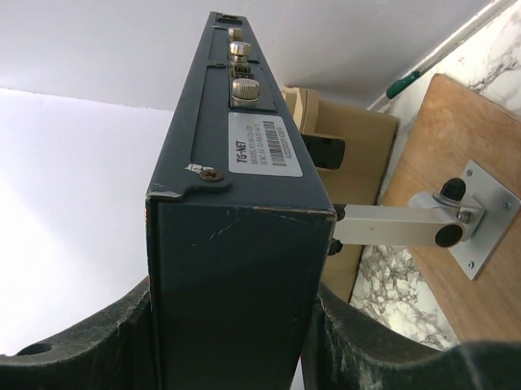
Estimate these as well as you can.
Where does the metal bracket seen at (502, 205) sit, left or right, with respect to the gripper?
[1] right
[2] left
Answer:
1
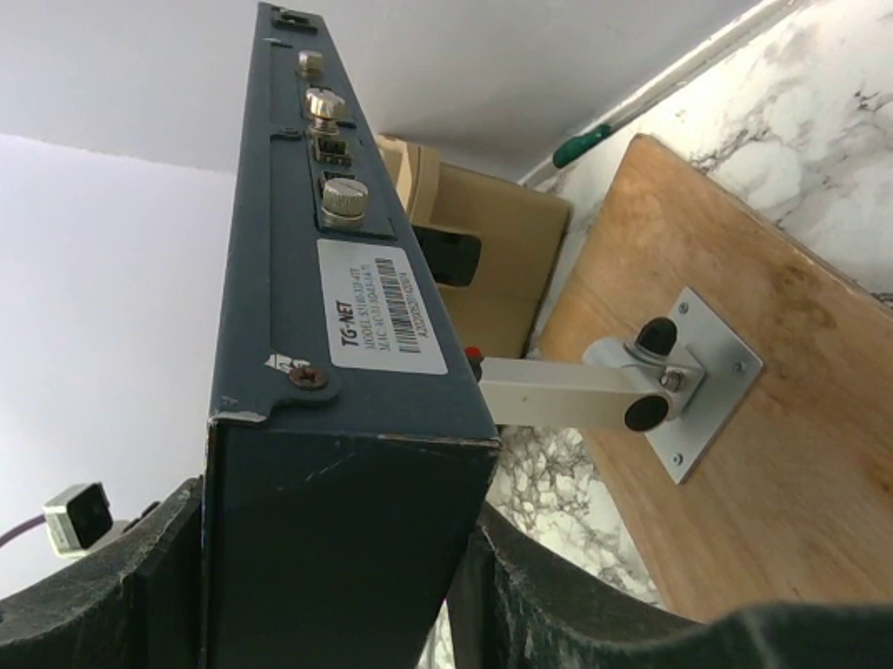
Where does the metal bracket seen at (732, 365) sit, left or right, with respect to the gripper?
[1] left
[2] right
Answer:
2
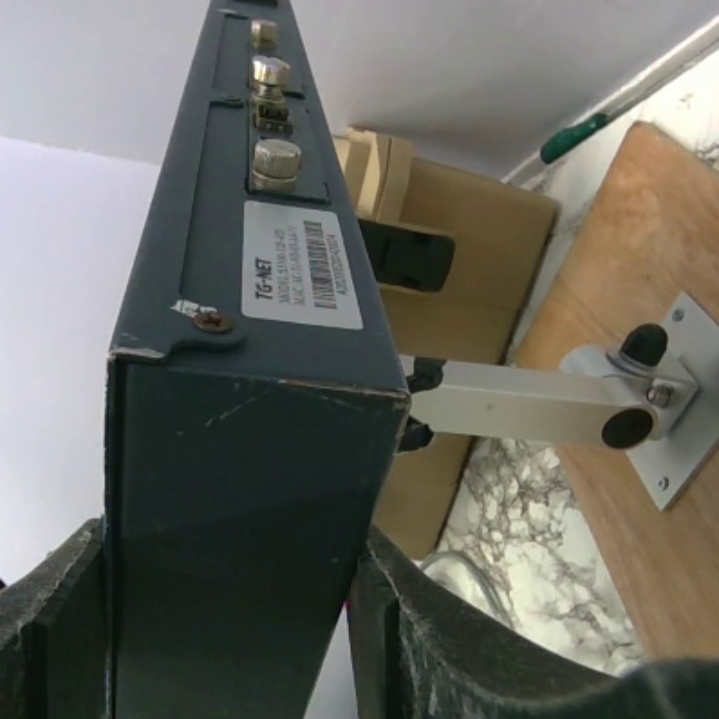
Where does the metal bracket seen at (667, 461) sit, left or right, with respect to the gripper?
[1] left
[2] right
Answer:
2
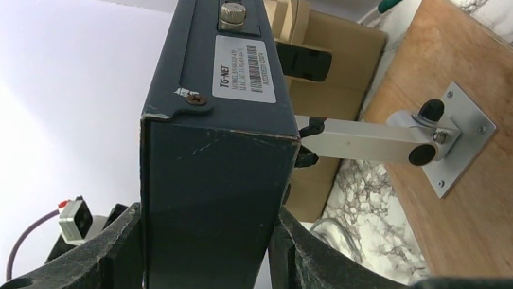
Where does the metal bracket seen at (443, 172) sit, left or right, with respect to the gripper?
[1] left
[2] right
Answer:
2
